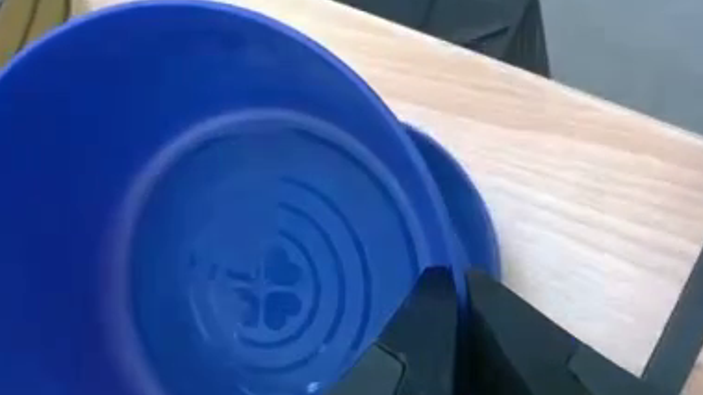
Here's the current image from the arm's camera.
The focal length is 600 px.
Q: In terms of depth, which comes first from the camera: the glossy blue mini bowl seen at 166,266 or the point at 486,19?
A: the glossy blue mini bowl seen at 166,266
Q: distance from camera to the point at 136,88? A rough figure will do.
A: approximately 143 mm
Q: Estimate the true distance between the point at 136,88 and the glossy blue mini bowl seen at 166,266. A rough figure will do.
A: approximately 47 mm
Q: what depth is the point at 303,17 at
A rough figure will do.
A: approximately 301 mm
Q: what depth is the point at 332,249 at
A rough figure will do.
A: approximately 145 mm
